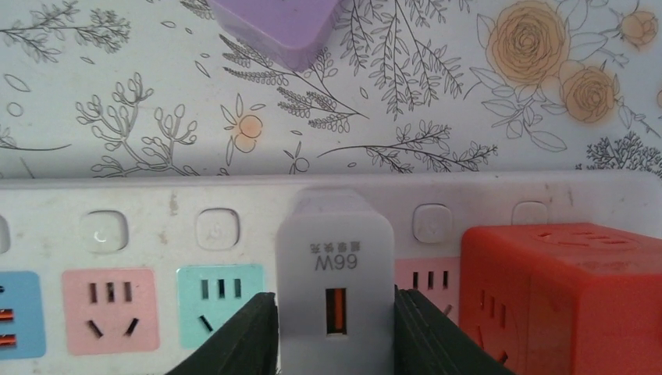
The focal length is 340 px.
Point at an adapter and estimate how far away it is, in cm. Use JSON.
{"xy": [334, 237], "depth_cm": 7.9}
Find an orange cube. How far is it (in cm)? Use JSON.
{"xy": [561, 281], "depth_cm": 8.3}
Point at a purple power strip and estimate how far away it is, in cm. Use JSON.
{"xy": [283, 27], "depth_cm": 12.2}
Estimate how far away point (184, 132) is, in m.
0.15
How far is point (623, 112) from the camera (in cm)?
16.7
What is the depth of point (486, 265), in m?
0.12
